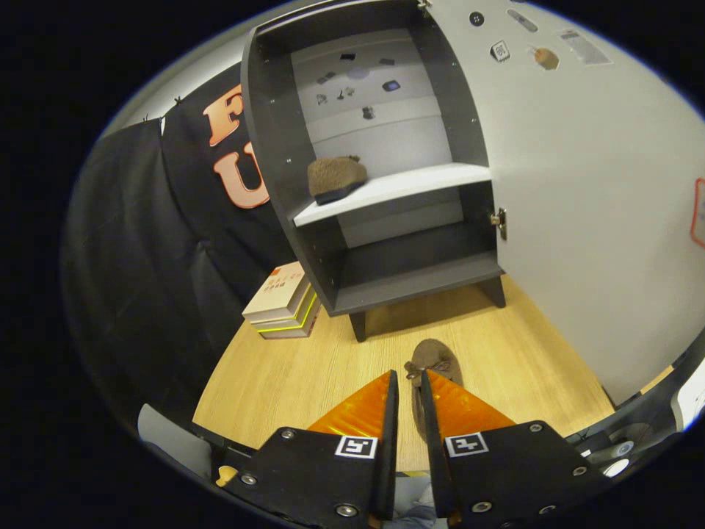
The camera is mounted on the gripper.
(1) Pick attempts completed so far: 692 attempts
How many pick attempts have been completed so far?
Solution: 692 attempts
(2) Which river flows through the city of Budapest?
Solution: The Danube flows through Budapest.
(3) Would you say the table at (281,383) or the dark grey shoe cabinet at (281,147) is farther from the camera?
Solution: The table lies farther out.
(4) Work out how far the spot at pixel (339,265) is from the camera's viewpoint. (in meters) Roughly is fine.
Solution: Roughly 0.54 m from the viewpoint.
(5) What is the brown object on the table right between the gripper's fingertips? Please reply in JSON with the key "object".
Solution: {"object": "shoe"}
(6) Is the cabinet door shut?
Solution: No, the cabinet door is standing wide open.
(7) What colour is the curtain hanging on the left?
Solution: The curtain on the left is black.
